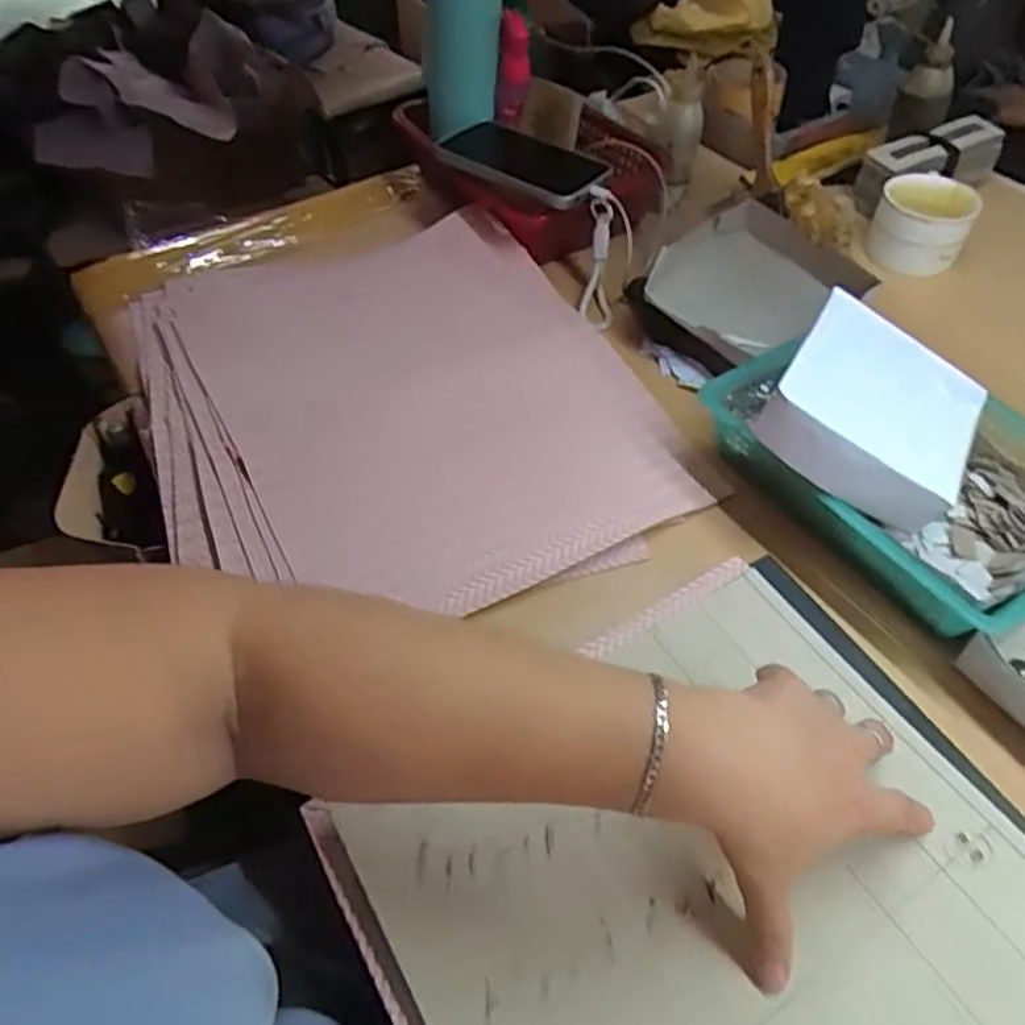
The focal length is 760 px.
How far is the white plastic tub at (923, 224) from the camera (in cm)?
73.7
